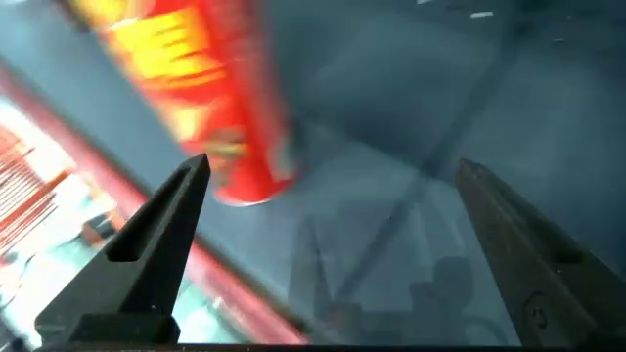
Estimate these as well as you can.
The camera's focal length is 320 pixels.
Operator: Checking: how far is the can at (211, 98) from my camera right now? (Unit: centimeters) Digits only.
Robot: 14.4
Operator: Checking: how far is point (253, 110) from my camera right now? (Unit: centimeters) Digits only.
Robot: 16.1
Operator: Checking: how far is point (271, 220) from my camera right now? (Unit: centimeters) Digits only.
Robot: 22.5
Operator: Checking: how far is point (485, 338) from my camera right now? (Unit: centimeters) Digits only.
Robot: 17.3
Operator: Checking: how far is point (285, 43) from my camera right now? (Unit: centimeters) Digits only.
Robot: 34.7
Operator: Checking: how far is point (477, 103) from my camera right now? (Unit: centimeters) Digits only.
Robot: 27.0
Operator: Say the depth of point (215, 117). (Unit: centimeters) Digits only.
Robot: 15.4
